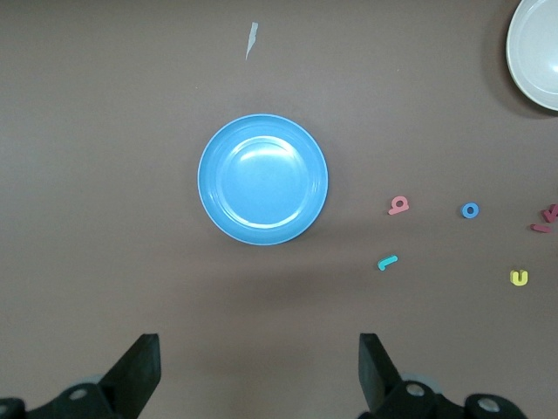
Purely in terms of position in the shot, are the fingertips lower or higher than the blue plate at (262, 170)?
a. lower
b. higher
a

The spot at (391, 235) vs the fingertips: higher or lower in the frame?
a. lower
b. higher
b

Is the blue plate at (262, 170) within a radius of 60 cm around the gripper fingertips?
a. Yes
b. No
a

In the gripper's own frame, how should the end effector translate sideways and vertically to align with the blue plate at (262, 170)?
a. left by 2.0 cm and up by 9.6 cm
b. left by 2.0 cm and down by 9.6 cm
a

